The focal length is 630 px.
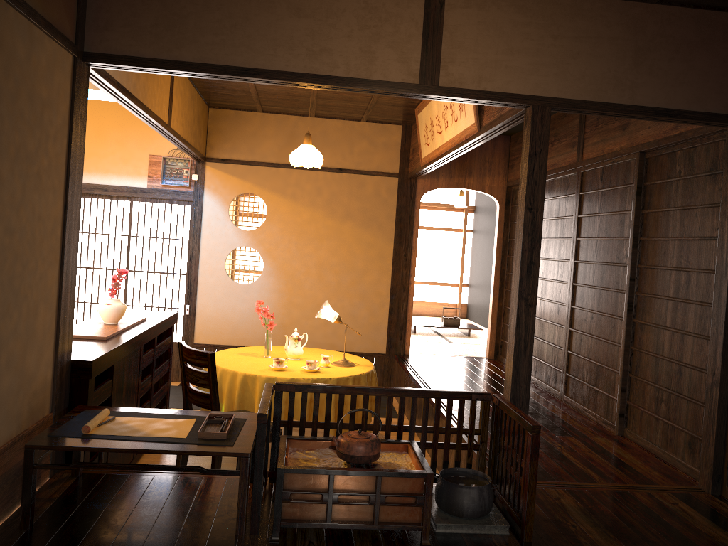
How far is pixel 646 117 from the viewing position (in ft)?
11.1

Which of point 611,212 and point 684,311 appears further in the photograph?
point 611,212

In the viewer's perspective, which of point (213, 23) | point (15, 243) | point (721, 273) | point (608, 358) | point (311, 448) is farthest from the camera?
point (608, 358)

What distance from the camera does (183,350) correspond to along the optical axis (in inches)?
155

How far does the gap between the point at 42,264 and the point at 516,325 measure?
2.29 meters

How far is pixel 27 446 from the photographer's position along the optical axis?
97.3 inches

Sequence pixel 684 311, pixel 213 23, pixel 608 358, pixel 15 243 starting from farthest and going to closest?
pixel 608 358
pixel 684 311
pixel 213 23
pixel 15 243

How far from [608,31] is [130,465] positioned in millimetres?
3099

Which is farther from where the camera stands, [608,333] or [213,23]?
[608,333]

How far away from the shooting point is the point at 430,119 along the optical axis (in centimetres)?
564

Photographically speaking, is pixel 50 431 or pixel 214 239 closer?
pixel 50 431

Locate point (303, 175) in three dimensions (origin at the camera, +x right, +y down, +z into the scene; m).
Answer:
(-0.68, -0.88, 7.03)

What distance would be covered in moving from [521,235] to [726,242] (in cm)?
116

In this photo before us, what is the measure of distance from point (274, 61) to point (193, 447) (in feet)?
6.09

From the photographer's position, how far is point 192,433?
2.75 meters

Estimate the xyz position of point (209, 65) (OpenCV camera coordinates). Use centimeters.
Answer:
(-76, -93, 310)

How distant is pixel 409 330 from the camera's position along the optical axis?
718cm

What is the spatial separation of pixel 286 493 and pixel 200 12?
2.28 metres

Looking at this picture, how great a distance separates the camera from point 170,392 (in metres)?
6.48

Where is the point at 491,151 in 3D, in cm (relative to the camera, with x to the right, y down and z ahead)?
(146, -119, 723)

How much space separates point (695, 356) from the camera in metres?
3.74

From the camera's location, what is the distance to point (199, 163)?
22.7ft

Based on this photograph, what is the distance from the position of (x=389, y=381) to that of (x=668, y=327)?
12.1ft
